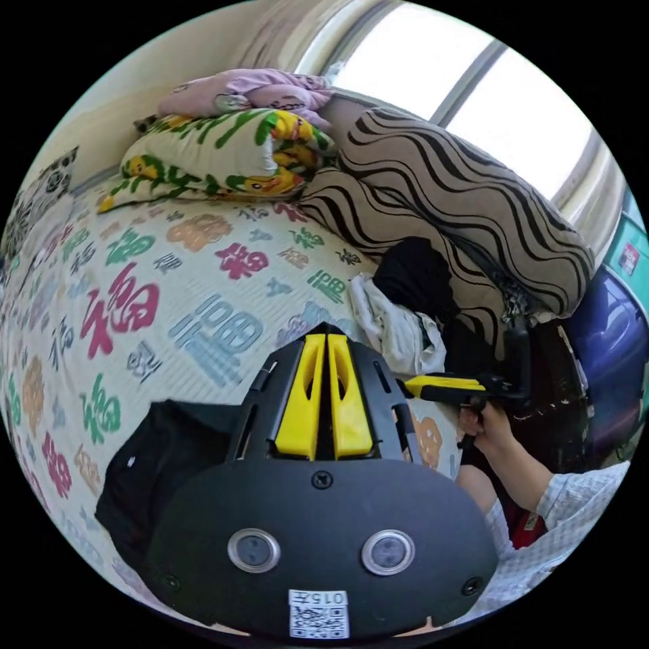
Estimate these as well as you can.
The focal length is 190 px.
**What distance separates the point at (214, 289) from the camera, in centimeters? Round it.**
The point at (214, 289) sits about 38 cm away.

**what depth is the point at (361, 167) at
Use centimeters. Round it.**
Looks like 55 cm.

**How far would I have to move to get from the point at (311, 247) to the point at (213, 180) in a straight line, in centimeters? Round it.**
Around 45 cm.

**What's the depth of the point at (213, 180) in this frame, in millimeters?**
476 mm or so.

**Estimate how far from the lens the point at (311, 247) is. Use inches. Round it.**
Maybe 23 in.

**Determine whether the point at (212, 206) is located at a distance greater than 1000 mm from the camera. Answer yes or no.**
No

